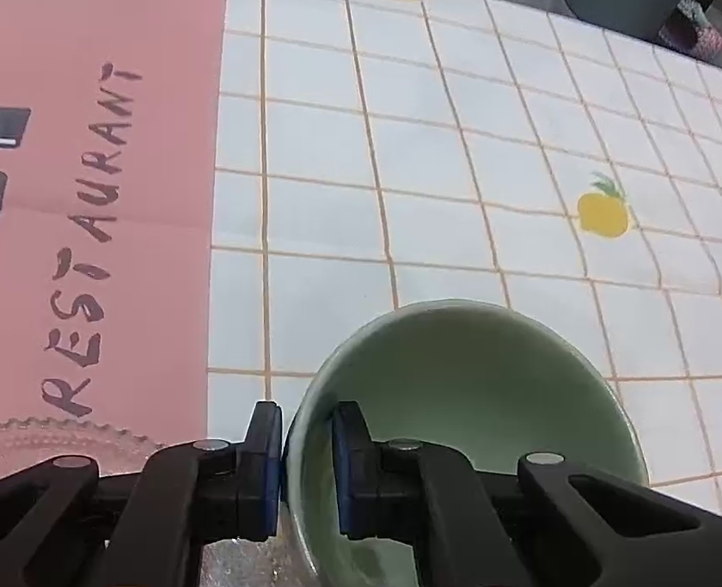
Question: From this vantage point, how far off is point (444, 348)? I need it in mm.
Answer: 179 mm.

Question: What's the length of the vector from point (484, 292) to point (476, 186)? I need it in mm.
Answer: 58 mm.

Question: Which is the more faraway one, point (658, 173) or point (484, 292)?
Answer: Point (658, 173).

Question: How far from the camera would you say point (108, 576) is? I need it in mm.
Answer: 63 mm.

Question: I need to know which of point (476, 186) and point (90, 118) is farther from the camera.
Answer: Point (476, 186).

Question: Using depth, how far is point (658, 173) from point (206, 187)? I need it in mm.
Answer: 264 mm.

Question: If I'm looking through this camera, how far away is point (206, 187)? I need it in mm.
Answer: 244 mm.

